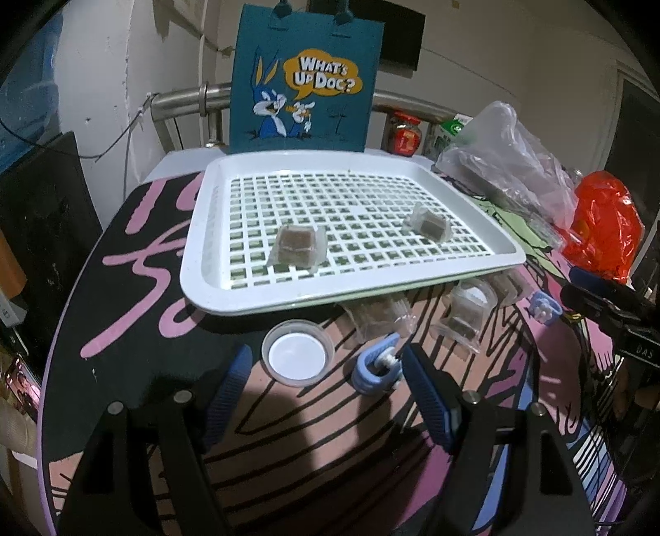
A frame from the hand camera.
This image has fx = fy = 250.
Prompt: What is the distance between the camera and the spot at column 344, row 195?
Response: Roughly 11.4 inches from the viewpoint.

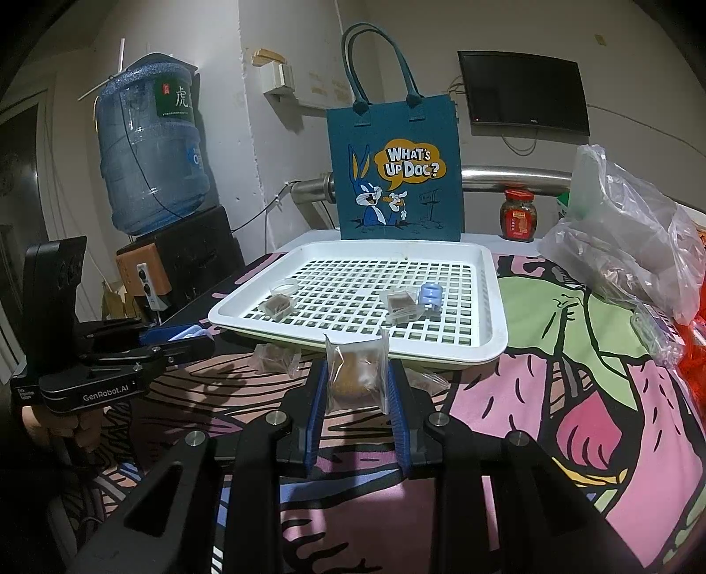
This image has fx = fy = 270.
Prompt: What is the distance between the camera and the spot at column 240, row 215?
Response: Roughly 25.1 inches from the viewpoint.

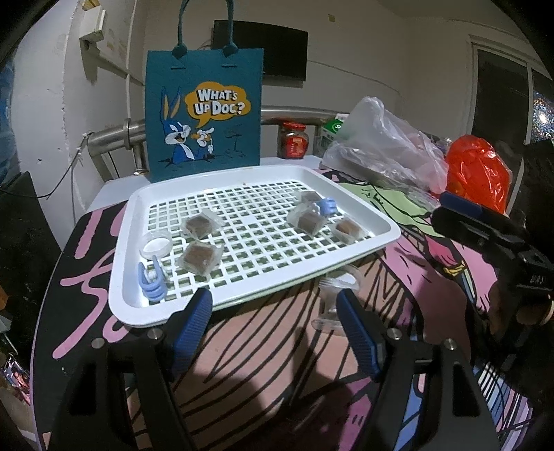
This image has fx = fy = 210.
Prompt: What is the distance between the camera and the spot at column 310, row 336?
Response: Roughly 6.2 inches from the viewpoint.

